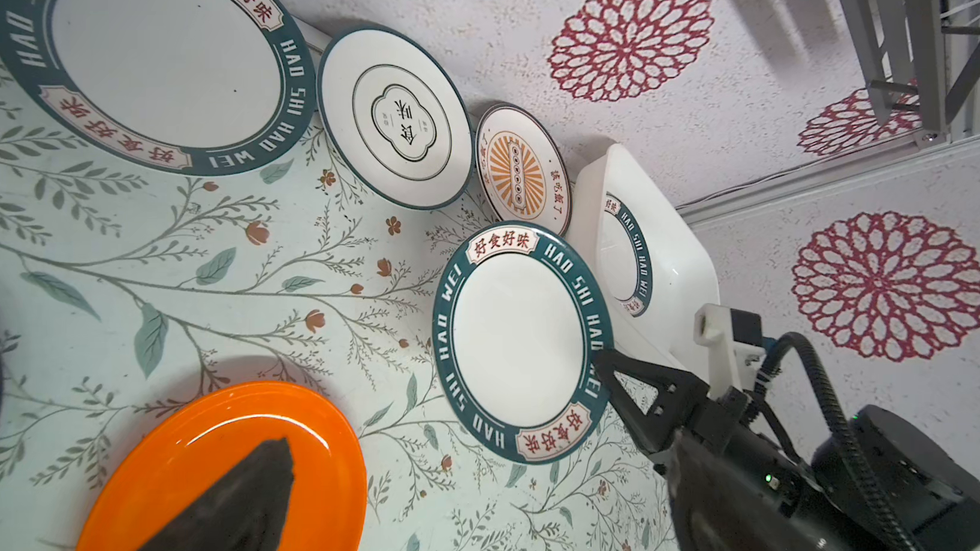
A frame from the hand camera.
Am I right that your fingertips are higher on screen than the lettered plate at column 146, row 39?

no

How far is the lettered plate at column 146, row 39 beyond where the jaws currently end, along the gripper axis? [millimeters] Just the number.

248

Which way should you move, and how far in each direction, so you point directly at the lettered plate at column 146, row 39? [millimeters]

left 226, then up 76

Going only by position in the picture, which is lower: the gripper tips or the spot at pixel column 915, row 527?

the spot at pixel column 915, row 527

